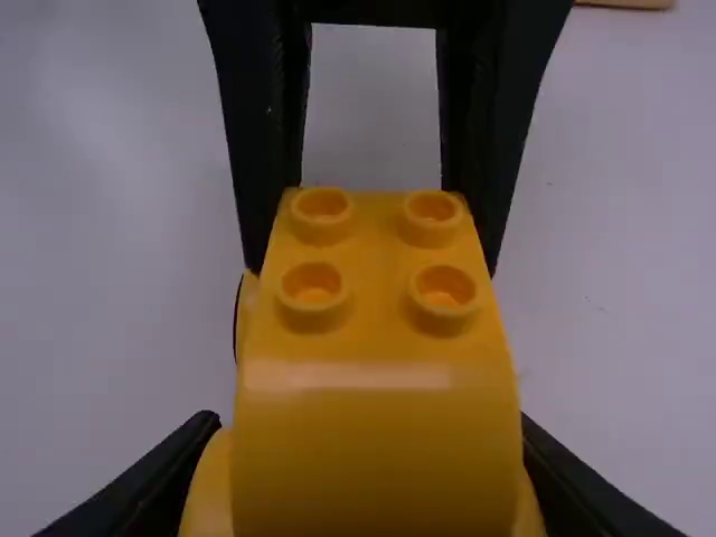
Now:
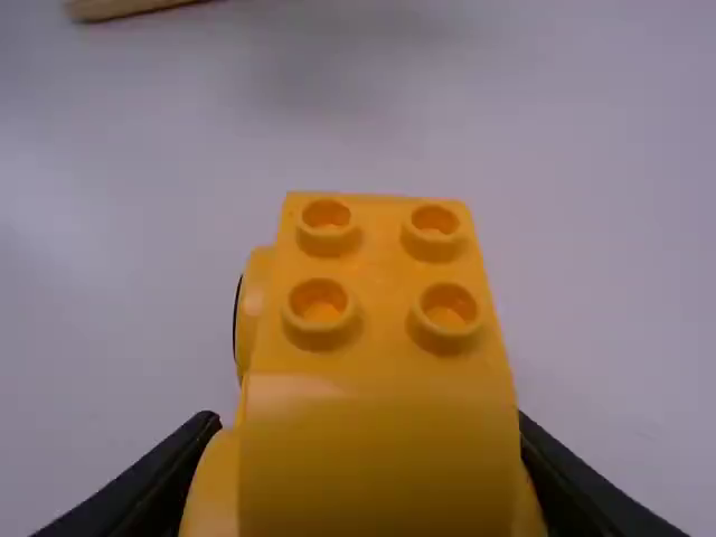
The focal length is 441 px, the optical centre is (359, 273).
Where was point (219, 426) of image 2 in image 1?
on the gripper
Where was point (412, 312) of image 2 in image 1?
moved
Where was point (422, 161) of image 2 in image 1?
[621, 229]
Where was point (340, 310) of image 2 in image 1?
moved
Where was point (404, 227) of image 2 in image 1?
moved
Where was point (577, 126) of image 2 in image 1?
out of view
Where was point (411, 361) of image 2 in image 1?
moved
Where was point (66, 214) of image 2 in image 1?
[202, 168]
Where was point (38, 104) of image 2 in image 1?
[190, 47]
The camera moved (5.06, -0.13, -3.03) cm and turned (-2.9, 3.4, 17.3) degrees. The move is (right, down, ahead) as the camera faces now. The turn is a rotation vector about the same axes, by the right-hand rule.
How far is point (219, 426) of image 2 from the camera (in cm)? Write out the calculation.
Match in image 1: it moves with the camera, so can't triangulate
Depth by eye ≈ 8.9 cm
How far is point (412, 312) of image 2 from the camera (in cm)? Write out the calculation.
Match in image 1: it moved, so can't triangulate
Depth by eye ≈ 6.3 cm
